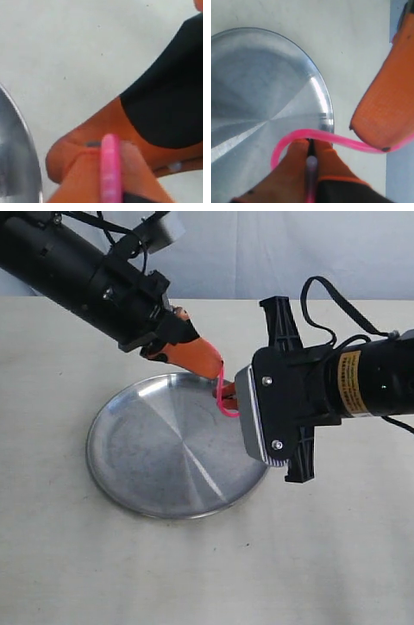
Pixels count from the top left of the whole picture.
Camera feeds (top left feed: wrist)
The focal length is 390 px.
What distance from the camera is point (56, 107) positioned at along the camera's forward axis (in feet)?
1.107

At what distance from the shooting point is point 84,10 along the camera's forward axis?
378 millimetres

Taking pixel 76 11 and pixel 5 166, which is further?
pixel 76 11

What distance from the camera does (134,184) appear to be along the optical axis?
0.090 m

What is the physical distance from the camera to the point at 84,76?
0.359 m

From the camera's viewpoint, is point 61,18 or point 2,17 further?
point 61,18

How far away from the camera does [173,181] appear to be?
380mm

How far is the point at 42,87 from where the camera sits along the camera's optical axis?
335 mm

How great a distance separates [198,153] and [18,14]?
0.225 m

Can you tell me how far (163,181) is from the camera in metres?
0.375

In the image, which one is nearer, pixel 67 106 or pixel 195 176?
pixel 67 106

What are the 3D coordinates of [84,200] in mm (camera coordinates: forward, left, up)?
(84, 4, -20)

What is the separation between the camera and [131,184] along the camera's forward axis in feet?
0.298

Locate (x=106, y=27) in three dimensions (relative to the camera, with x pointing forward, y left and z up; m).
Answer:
(0.386, -0.005, 0.074)

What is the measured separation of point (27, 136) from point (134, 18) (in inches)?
7.08

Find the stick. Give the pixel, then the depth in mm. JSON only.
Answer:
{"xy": [110, 201], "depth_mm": 84}

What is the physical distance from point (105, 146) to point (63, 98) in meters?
0.237
